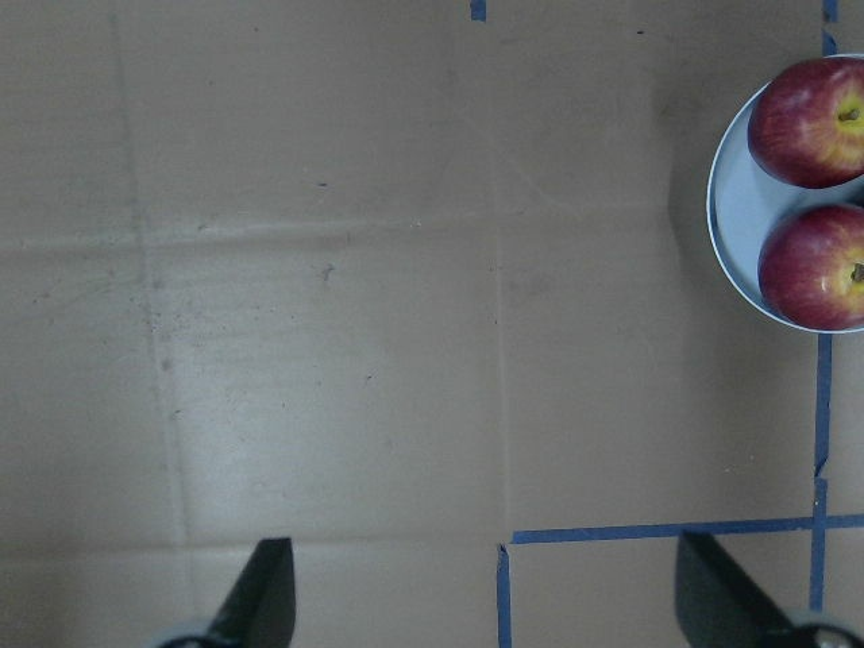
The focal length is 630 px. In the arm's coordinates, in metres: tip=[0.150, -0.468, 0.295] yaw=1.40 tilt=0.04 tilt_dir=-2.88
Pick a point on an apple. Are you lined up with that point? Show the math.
Apple: at (805, 128)
Spot straight below the gripper: (462, 377)
Offset right in the picture ≈ 0.201 m
Offset up in the picture ≈ 0.154 m
Picture right, in the arm's axes = (cos(yaw), sin(yaw)) = (cos(1.40), sin(1.40)) = (0.170, 0.985)
Picture up, in the arm's axes = (-sin(yaw), cos(yaw)) = (-0.985, 0.170)
Move = offset right × picture right + offset up × picture up = 0.201 × (0.170, 0.985) + 0.154 × (-0.985, 0.170) = (-0.118, 0.224) m
Target = tip + move = (0.150, -0.468) + (-0.118, 0.224) = (0.032, -0.244) m
Length of the move = √((-0.118)² + 0.224²) = 0.253 m
Lined up (within 0.02 m)? 0.253 ≥ 0.02, so no
